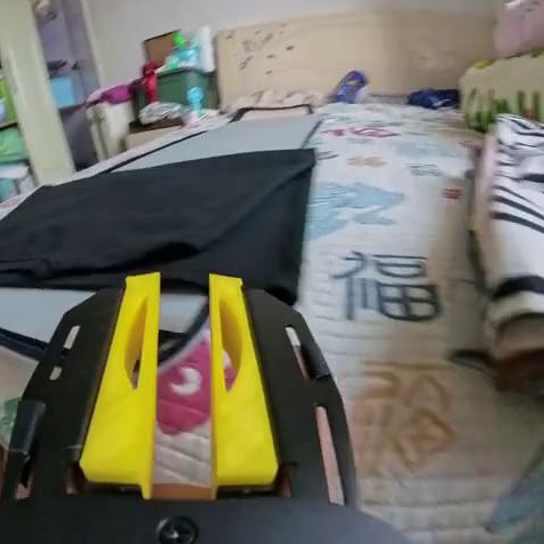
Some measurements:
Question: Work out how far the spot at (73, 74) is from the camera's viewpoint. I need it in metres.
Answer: 3.443 m.

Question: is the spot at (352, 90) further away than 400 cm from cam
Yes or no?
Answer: No.

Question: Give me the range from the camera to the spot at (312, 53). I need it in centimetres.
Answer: 288.5 cm.

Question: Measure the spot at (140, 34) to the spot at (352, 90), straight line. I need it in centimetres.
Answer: 256.0 cm.

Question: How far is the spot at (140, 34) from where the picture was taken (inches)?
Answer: 121.8 in.

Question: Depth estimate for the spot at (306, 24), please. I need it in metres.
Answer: 2.770 m.

